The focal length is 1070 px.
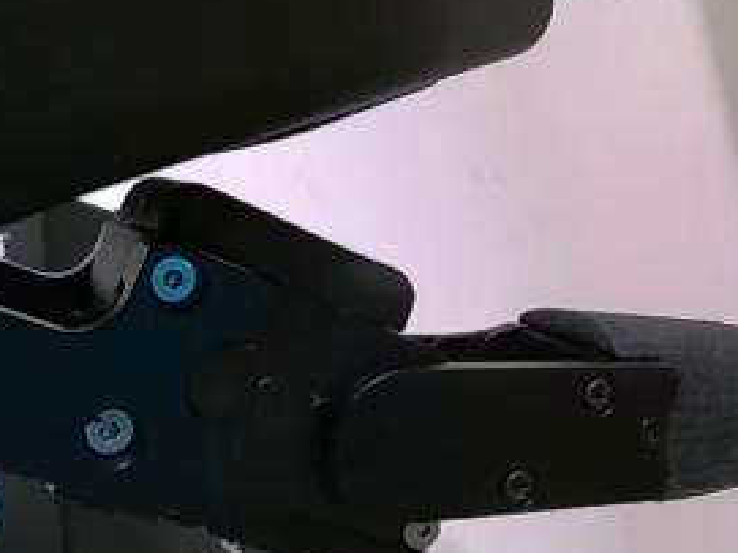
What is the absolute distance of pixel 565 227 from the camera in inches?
18.74

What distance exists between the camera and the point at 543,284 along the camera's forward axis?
0.46 m

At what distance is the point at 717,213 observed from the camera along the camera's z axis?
0.46 meters

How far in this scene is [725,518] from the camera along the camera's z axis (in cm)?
46.1

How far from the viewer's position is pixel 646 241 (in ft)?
1.53

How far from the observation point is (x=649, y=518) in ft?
1.55
